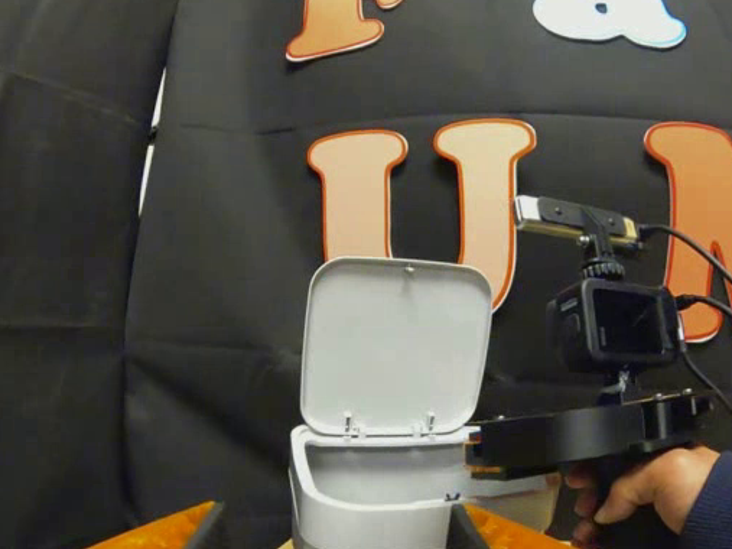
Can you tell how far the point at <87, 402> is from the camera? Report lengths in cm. 61.9 cm.
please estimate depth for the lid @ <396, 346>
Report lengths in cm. 49.8 cm.
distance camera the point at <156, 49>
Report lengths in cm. 73.4 cm.
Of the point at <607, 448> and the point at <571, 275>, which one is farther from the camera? The point at <571, 275>.
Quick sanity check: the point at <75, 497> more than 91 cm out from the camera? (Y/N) N.
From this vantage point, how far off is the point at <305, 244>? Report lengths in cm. 73.5 cm.
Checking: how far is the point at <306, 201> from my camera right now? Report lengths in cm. 73.5 cm.
